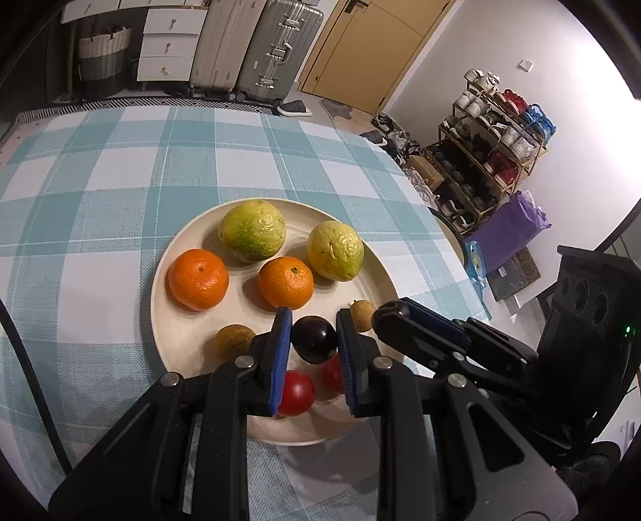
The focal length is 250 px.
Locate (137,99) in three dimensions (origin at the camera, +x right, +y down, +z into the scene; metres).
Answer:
(-1.174, -1.010, 1.067)

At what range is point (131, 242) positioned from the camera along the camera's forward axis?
16.3cm

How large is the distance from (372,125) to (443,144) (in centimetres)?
89.7

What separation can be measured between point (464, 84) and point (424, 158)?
1108mm

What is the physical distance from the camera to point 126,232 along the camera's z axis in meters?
0.165

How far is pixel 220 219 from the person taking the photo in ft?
0.623

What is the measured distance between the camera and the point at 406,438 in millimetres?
46

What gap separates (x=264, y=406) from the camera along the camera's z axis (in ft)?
0.211

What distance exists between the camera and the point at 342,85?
2199mm

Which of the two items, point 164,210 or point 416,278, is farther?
point 416,278

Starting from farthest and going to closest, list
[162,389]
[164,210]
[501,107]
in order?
1. [501,107]
2. [164,210]
3. [162,389]

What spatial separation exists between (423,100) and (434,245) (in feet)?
8.463

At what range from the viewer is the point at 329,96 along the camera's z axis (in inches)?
90.04

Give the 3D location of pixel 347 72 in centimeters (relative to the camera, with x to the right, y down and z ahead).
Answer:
(35.0, -188.3, 207.4)

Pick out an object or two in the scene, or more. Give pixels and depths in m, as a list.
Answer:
- teal checked cloth (120,168): 0.194 m
- cream plate (188,345): 0.142 m
- dark plum (313,339): 0.109 m
- shoe rack (489,136): 1.235 m

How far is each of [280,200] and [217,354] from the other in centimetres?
14.3

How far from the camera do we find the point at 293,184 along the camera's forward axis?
29.1 cm

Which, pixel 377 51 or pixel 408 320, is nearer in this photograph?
pixel 408 320
